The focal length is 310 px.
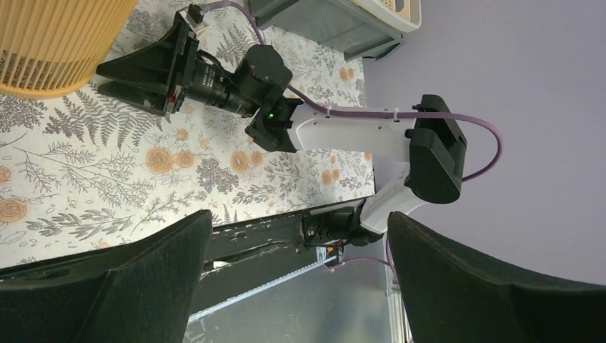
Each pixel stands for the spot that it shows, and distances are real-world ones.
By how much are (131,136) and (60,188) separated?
0.108m

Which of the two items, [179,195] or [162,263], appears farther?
[179,195]

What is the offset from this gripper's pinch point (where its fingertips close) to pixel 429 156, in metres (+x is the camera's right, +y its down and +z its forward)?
(0.150, -0.040, 0.215)

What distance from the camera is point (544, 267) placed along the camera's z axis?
2.377 ft

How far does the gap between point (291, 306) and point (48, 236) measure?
44.0 cm

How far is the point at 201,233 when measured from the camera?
0.442 feet

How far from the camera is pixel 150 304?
9.1 centimetres

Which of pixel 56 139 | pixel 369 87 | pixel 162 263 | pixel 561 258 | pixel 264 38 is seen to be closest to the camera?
pixel 162 263

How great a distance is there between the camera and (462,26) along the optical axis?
805mm

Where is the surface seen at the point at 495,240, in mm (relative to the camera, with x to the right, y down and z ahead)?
(496, 170, 791)

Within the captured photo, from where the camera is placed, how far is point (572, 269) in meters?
0.690

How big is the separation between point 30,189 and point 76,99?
12.0 centimetres

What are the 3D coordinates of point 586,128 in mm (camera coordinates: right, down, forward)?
(612, -100, 659)

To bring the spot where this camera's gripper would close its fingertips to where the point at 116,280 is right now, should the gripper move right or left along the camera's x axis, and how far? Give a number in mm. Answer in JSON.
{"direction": "left", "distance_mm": 44}

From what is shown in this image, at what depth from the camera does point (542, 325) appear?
0.180ft

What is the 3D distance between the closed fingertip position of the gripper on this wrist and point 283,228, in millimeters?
496

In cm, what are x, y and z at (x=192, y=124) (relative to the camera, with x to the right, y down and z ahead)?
(-18.4, -8.2, 50.2)

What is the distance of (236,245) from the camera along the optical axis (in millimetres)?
547

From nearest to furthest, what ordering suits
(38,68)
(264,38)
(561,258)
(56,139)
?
(38,68) → (56,139) → (264,38) → (561,258)

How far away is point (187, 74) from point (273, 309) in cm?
45.0

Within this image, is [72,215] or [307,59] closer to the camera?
[72,215]

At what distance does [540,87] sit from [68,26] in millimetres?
877

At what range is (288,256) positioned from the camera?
25.11 inches

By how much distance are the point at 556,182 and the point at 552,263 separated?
0.191 meters

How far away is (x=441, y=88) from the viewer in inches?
33.50

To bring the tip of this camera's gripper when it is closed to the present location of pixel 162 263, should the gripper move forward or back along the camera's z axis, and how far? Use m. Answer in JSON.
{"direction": "back", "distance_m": 0.051}

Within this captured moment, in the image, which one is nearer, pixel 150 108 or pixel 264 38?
pixel 150 108
